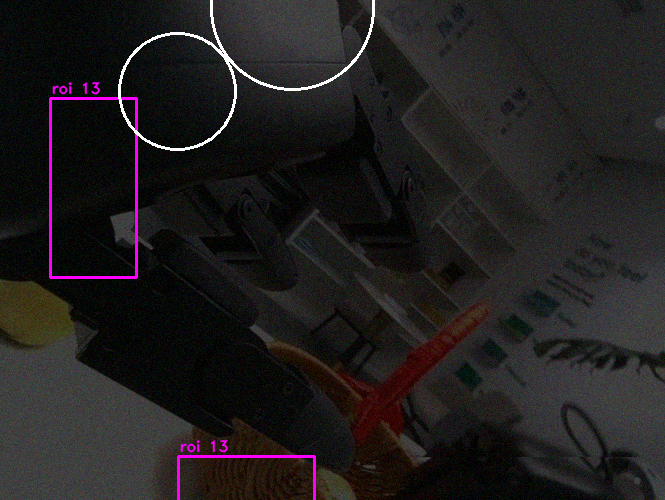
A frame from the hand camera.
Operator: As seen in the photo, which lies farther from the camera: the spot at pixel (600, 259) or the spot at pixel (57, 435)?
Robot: spot at pixel (600, 259)
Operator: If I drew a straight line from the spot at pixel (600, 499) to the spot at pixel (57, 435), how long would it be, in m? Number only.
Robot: 0.31
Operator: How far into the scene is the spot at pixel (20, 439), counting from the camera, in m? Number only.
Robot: 0.25
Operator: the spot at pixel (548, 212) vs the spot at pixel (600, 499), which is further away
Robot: spot at pixel (548, 212)
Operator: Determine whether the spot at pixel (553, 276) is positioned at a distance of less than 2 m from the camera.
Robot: no
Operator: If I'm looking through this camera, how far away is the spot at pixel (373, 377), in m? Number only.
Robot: 3.95
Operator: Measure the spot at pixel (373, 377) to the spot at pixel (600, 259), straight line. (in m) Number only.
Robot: 2.04
